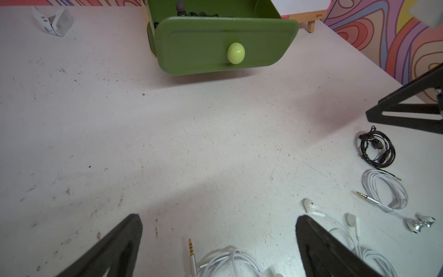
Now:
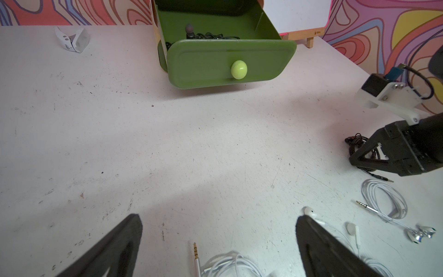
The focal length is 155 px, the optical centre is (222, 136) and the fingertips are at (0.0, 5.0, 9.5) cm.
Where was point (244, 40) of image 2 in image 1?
[241, 19]
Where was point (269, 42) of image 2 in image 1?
[269, 21]
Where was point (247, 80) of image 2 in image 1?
[245, 65]
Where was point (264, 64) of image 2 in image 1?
[263, 47]
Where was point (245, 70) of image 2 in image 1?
[243, 53]
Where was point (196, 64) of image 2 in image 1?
[188, 47]
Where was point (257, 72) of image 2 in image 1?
[255, 57]
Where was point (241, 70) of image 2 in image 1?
[238, 54]
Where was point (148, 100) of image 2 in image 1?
[138, 89]
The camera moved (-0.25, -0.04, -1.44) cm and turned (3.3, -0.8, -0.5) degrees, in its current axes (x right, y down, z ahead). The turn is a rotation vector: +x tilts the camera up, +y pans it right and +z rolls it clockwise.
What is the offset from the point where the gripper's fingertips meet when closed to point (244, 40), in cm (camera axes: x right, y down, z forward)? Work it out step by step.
Same point in image 1: (241, 19)
Lens distortion: small
With the camera's turn undone = (241, 19) rotated by (-3.3, 0.8, 0.5) degrees = (243, 32)
Parallax in y = 32 − 40 = -8 px, too small to triangulate
Estimated depth ≈ 19.9 cm
Right of the camera ≈ 2.9 cm
Down from the camera ≈ -11.4 cm
From the fingertips = (right, down, depth) − fingertips = (2.9, -11.4, 19.9) − (0.0, 5.0, 9.5) = (2.9, -16.4, 10.4) cm
Between the fingers? no
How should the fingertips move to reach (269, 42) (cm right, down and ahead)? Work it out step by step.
Same point in image 1: (269, 21)
Lens distortion: small
With the camera's turn undone = (269, 21) rotated by (-3.3, 0.8, 0.5) degrees = (270, 34)
Parallax in y = 34 − 42 = -8 px, too small to triangulate
Estimated depth ≈ 21.3 cm
Right of the camera ≈ 6.5 cm
Down from the camera ≈ -12.1 cm
From the fingertips = (right, down, depth) − fingertips = (6.5, -12.1, 21.3) − (0.0, 5.0, 9.5) = (6.5, -17.1, 11.8) cm
Between the fingers? no
